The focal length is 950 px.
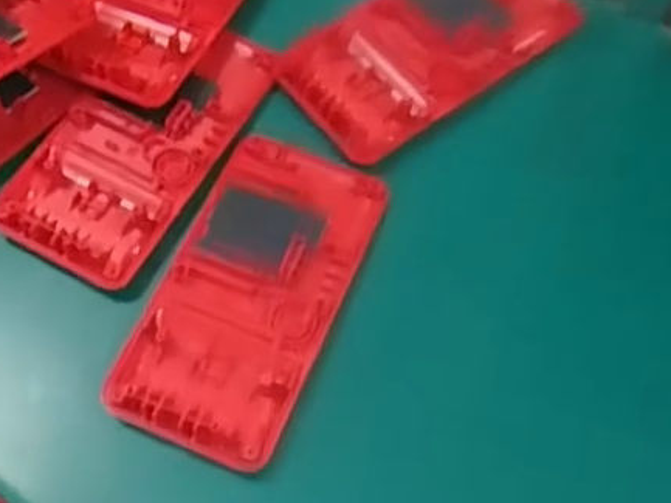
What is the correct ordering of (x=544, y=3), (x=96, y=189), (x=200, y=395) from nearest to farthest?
(x=200, y=395) → (x=96, y=189) → (x=544, y=3)

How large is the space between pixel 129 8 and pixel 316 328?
159 millimetres

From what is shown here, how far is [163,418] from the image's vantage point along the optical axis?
1.025ft

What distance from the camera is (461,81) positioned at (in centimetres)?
38.7

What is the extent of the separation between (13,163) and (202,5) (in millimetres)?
101

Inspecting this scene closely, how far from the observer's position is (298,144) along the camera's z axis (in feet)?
1.23

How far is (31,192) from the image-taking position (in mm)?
356

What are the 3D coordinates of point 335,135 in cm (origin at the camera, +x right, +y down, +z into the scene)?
(0.0, -4.6, 37.5)

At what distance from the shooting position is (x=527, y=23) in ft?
1.31

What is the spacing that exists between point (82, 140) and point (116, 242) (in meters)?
0.04

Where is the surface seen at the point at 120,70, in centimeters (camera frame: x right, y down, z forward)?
(-8.3, -7.0, 36.3)

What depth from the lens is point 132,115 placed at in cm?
36.9

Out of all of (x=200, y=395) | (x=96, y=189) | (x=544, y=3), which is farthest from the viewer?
(x=544, y=3)

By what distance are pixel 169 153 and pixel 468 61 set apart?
12.8cm

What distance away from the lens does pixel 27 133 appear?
0.37 metres

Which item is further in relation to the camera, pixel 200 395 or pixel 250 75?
pixel 250 75

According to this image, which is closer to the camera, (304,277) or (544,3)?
(304,277)

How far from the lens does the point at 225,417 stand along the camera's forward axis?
1.056ft

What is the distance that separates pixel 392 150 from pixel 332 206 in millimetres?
37

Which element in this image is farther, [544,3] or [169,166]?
[544,3]

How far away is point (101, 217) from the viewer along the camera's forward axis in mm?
356

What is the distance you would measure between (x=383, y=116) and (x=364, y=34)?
3.9cm

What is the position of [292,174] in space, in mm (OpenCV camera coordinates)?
(-17, -30, 366)
